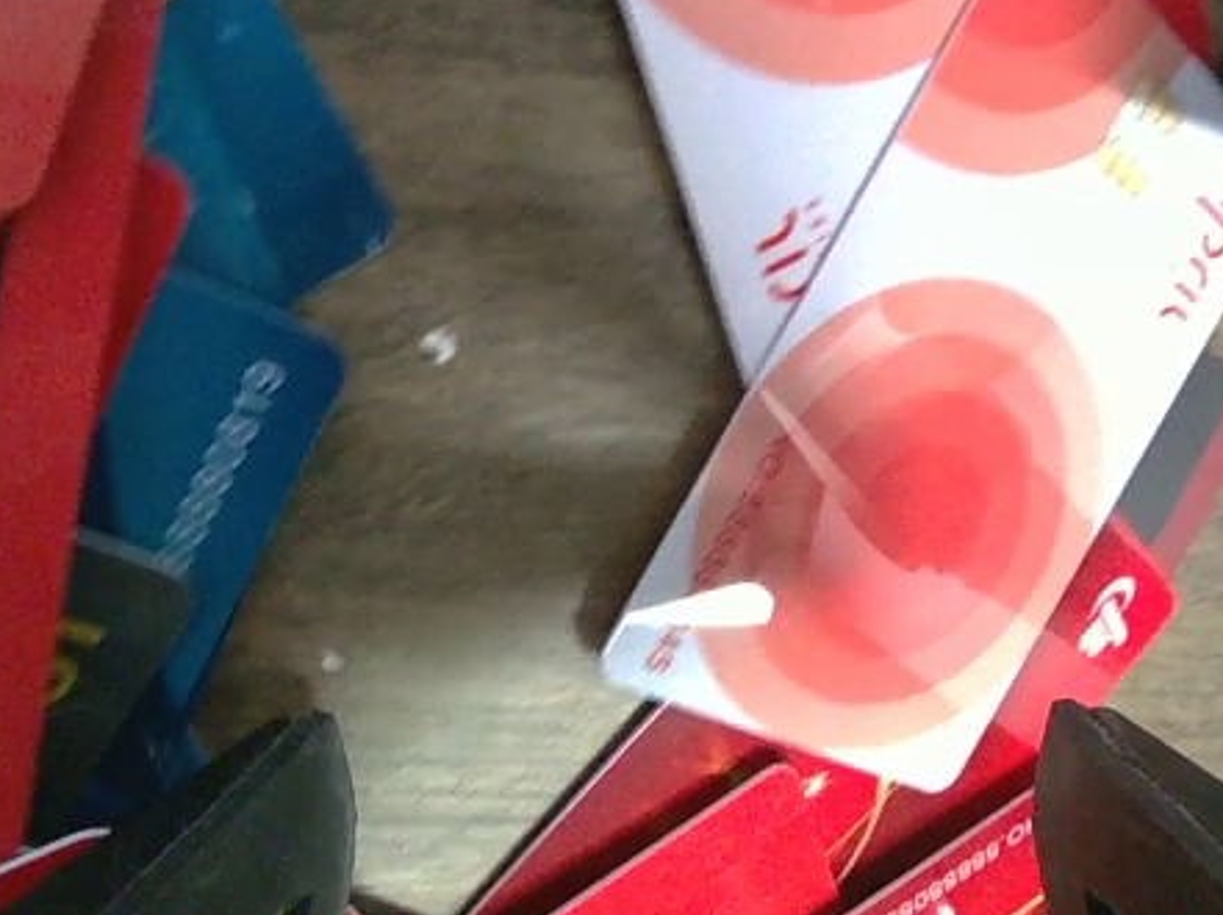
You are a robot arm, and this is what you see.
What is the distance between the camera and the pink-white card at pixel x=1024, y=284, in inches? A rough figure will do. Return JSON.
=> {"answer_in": 5}
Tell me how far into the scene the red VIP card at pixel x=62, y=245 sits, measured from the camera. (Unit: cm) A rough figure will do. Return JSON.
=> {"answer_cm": 7}
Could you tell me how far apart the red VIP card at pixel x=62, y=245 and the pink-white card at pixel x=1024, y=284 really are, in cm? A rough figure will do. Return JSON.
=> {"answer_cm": 9}
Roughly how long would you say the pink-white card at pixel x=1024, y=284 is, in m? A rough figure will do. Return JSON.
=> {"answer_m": 0.09}
